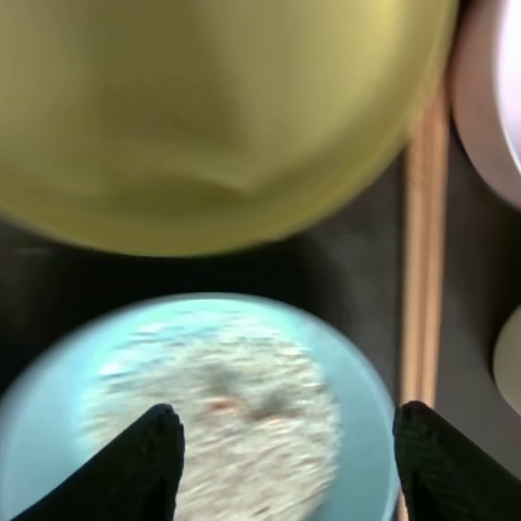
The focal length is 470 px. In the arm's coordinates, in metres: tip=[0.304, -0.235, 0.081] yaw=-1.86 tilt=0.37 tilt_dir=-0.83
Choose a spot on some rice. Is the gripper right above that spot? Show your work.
Rice: at (216, 363)
Where the gripper would land: (238, 326)
Gap right in the image ≈ -0.007 m
Gap up in the image ≈ -0.015 m
Image right, in the arm's axes = (cos(yaw), sin(yaw)) = (cos(-1.86), sin(-1.86)) = (-0.285, -0.958)
Image up, in the arm's axes = (-sin(yaw), cos(yaw)) = (0.958, -0.285)
Move = gap right × image right + gap up × image up = -0.007 × (-0.285, -0.958) + (-0.015) × (0.958, -0.285) = (-0.012, 0.011) m
Goal = tip + move = (0.304, -0.235) + (-0.012, 0.011) = (0.292, -0.224) m
Length of the move = √((-0.012)² + 0.011²) = 0.016 m
Lined up (within 0.02 m)? 0.016 < 0.02, so yes
